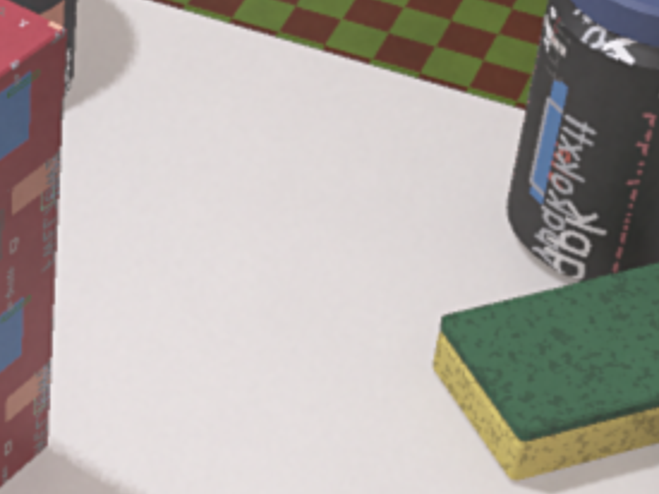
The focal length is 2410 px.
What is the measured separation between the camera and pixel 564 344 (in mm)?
797

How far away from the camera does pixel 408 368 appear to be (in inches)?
32.13

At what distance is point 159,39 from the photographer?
0.943 metres

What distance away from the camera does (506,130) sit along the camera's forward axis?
92.2 cm

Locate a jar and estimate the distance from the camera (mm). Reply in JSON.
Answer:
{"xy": [638, 89], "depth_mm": 797}

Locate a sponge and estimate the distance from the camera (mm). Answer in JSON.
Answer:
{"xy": [593, 368], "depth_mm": 790}
